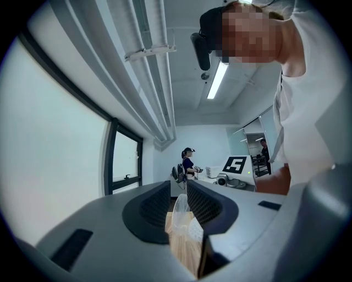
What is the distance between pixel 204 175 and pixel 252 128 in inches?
98.77

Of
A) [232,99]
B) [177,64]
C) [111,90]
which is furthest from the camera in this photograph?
[232,99]

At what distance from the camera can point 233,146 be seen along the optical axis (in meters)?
2.730

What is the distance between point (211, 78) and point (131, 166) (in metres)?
2.985

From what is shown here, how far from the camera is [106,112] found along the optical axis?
839mm

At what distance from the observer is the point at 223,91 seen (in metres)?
2.470

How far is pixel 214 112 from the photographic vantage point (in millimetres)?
3180

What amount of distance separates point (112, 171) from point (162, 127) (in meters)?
1.357

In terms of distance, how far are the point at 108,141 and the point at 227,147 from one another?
3.268m

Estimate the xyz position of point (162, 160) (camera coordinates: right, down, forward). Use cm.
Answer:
(-48.6, 65.4, 270.5)

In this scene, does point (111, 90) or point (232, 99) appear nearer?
point (111, 90)

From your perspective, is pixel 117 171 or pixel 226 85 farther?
pixel 226 85

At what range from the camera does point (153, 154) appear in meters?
1.788

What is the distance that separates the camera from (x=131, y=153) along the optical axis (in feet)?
4.895

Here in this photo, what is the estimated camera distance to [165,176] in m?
2.545

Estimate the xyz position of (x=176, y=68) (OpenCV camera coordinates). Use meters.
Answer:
(-0.022, -1.787, 1.678)

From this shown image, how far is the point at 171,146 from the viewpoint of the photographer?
2.835 m

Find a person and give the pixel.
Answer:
(188, 162)
